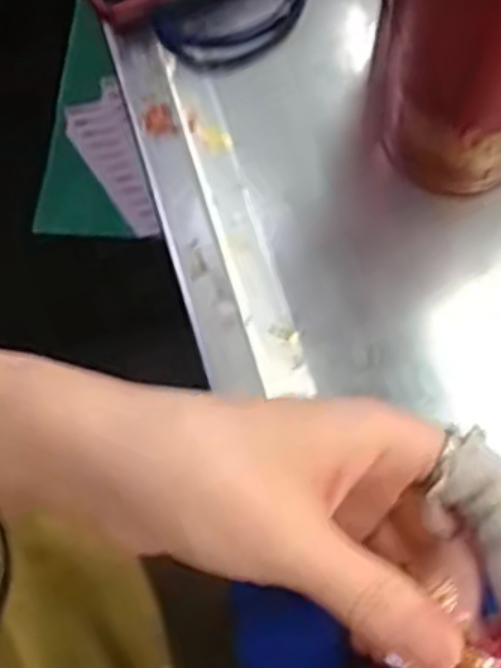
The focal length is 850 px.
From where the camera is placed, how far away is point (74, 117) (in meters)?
0.755

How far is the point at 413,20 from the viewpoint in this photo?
367 mm

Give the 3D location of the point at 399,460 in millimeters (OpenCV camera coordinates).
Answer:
(47, 39, 258)

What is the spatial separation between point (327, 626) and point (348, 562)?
0.073m

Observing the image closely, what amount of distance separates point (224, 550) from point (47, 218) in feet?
1.757

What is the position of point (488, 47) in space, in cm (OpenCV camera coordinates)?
(9.7, -11.6, 34.5)

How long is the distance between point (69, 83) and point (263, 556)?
624mm

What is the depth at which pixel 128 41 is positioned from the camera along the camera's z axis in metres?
0.461

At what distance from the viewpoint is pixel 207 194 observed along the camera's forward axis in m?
0.421

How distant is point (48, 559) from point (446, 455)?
0.896ft

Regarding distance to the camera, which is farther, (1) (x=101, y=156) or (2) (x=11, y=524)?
(1) (x=101, y=156)

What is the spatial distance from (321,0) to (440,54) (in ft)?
0.478

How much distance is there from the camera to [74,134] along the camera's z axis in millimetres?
748

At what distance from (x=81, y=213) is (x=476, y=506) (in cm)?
52.7

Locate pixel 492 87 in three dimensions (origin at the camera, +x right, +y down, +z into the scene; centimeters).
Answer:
(10.1, -10.2, 35.2)

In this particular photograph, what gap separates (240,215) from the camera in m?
0.421

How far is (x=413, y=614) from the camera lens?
23.6cm

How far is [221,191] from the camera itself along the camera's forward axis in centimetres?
42.3

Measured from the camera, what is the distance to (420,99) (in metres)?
0.377
